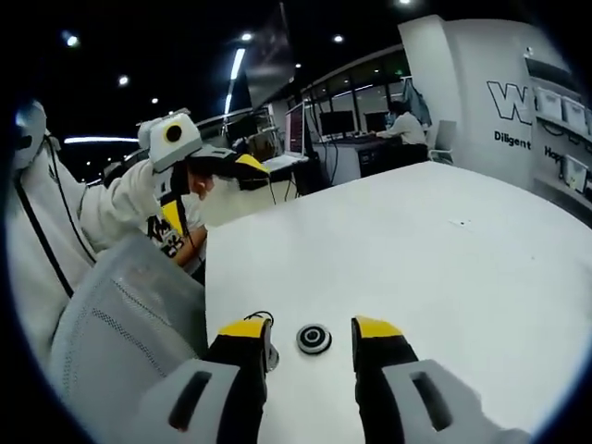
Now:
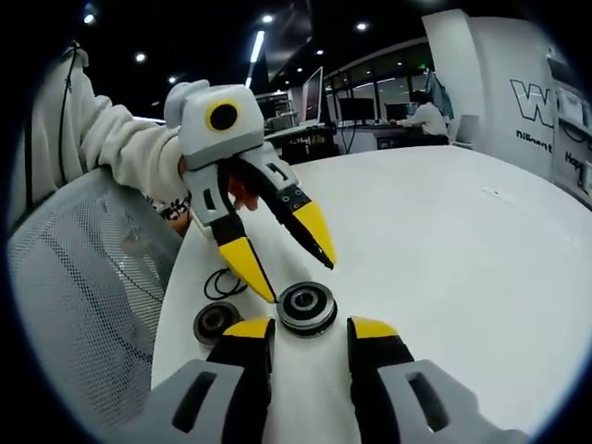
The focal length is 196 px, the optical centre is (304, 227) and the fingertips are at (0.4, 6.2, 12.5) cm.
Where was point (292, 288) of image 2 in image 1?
[304, 328]
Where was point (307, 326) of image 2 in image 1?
[314, 349]
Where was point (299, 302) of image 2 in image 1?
[309, 337]
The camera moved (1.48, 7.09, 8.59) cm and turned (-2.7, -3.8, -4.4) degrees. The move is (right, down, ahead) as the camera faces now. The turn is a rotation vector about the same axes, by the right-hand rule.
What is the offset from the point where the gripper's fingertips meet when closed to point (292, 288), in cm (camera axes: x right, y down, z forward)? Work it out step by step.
Match in image 1: (304, 328)
Lens distortion: too large to triangulate
Depth by eye ≈ 14.4 cm
Right of the camera = (x - centre x) · depth / focal length = (292 - 304) · 14.4 / 196 = -0.9 cm
Down from the camera = (y - centre y) · depth / focal length = (288 - 227) · 14.4 / 196 = 4.5 cm
From the fingertips = (right, down, depth) - fingertips = (-0.9, 4.5, 14.4) - (0.4, 6.2, 12.5) = (-1.3, -1.7, 1.9) cm
Would closing now pinch that exact spot? no
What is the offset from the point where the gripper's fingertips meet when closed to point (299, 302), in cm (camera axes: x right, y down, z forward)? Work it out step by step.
Match in image 1: (309, 337)
Lens distortion: too large to triangulate
Depth by eye ≈ 13.1 cm
Right of the camera ≈ -0.4 cm
Down from the camera ≈ 5.3 cm
From the fingertips = (right, down, depth) - fingertips = (-0.4, 5.3, 13.1) - (0.4, 6.2, 12.5) = (-0.8, -0.9, 0.6) cm
Would closing now pinch that exact spot? maybe
